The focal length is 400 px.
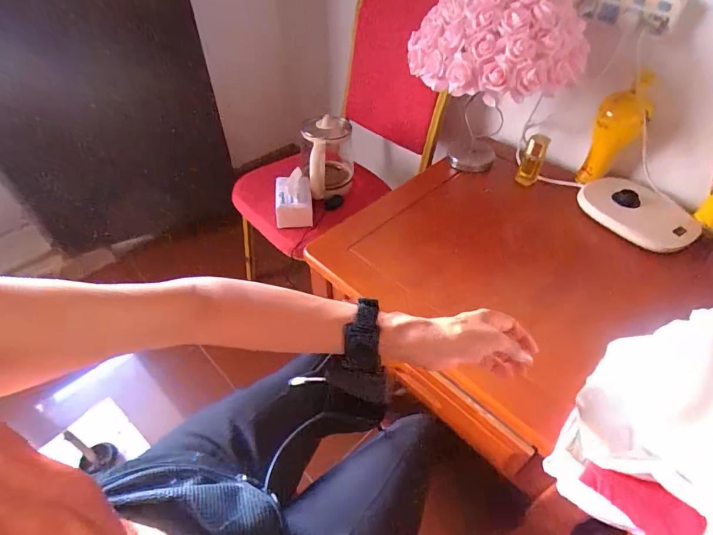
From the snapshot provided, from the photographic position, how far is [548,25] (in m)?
0.734

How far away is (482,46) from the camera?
0.733 metres

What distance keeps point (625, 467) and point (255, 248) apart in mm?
956

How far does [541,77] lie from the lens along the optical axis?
2.396 ft

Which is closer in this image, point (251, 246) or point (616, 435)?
point (616, 435)

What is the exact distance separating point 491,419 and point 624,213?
53.8cm

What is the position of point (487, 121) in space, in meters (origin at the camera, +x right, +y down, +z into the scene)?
(0.324, -0.360, 0.989)

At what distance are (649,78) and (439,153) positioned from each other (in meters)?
0.538

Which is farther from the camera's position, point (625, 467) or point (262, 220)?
point (262, 220)

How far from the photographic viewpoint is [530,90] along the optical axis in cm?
73.5

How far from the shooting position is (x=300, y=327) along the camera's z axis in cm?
41.5

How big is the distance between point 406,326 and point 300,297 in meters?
0.113

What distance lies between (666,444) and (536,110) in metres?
0.819

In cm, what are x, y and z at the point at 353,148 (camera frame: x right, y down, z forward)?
(-0.9, -34.7, 116.4)

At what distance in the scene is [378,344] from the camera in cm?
40.0

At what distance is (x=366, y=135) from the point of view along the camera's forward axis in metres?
1.136

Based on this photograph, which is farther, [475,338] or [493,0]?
[493,0]

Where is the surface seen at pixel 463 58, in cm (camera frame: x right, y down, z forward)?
(19.9, -39.0, 74.6)

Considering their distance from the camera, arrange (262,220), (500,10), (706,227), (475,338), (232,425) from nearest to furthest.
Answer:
(475,338)
(232,425)
(500,10)
(706,227)
(262,220)

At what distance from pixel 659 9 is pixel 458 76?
1.316 ft

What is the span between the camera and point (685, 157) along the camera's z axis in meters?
0.827

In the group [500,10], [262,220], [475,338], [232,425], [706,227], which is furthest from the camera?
[262,220]

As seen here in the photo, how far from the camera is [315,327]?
416mm
